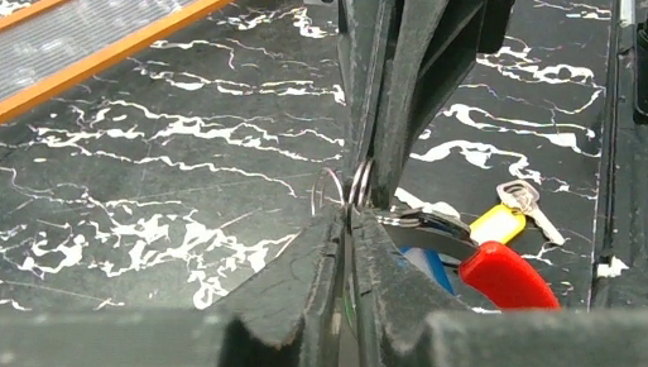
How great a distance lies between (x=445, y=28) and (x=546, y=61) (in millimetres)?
315

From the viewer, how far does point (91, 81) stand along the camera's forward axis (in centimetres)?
51.7

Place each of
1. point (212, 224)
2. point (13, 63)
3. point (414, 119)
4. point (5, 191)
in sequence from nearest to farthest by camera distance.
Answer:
1. point (414, 119)
2. point (212, 224)
3. point (5, 191)
4. point (13, 63)

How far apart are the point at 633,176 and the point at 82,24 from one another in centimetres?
53.8

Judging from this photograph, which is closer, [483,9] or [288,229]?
[483,9]

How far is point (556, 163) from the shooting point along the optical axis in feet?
1.165

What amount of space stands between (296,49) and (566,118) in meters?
0.245

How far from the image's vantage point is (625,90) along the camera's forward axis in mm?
393

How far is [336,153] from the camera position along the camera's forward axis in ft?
1.299

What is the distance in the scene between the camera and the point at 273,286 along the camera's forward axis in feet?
0.291

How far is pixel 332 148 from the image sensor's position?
1.315 ft

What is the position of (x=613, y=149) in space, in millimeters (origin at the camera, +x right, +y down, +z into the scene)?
(195, -22, 355)

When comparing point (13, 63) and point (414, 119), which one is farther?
point (13, 63)

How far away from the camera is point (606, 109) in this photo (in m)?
0.381

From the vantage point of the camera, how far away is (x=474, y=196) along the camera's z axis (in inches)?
13.73

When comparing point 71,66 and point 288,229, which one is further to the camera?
point 71,66

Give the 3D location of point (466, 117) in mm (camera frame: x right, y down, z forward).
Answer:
(107, -50, 401)

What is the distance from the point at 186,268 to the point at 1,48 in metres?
0.382

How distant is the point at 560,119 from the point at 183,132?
289 millimetres

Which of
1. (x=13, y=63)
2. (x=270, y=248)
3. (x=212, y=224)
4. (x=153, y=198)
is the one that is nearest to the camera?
(x=270, y=248)

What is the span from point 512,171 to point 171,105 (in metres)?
0.286

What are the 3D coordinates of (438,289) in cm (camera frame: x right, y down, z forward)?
(1.9, 1.7, 8.8)

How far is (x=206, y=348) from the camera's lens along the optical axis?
0.033 meters
